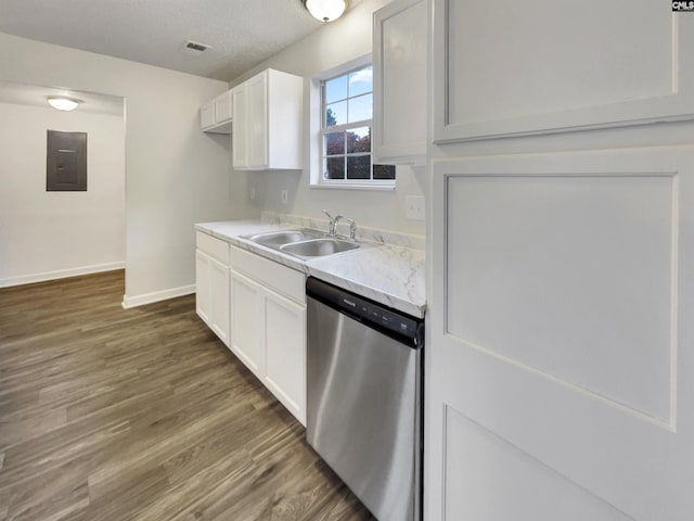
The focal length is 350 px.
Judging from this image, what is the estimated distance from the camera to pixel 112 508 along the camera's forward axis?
138 cm

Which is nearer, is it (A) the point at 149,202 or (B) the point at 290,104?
(B) the point at 290,104

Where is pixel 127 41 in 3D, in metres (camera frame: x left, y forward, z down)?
(1.85, 2.97, -1.84)

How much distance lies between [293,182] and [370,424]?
7.49 feet

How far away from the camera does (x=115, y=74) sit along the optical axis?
3.35 m

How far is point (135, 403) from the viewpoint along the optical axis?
2.07m

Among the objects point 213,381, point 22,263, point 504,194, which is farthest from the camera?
point 22,263

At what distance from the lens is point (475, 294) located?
2.95ft

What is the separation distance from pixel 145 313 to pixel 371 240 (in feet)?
8.37

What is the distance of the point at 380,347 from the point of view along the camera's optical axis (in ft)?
3.95

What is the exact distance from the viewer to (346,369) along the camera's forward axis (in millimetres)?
1361

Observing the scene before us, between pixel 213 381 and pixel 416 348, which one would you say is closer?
pixel 416 348

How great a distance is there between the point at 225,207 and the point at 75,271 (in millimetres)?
2552

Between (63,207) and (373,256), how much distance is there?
16.3ft

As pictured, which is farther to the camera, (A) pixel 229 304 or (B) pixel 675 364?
(A) pixel 229 304

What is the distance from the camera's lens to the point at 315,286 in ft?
5.01

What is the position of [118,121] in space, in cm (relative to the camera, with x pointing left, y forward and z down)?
(327, 507, -200)

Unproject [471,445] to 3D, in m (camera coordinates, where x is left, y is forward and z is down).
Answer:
(-0.33, 0.95, 0.50)

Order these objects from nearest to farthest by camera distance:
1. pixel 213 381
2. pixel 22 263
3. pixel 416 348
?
1. pixel 416 348
2. pixel 213 381
3. pixel 22 263

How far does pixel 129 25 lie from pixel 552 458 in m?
3.60

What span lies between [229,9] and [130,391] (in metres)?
2.60

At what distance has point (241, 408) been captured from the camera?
2.03 metres

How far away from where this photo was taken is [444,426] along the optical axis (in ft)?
3.34
